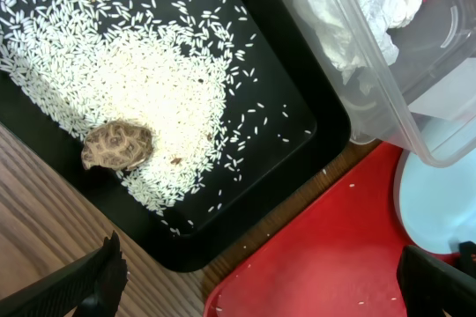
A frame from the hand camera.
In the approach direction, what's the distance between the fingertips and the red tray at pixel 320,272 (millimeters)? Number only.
155
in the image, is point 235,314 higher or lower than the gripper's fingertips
lower
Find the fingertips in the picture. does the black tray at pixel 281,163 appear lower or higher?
higher
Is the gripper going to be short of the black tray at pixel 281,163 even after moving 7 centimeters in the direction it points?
yes
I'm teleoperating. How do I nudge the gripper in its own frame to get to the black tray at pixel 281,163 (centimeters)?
1.9 right, then 4.8 down, then 16.6 forward
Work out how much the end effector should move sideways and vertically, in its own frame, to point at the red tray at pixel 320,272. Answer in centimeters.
6.5 right, then 17.6 down
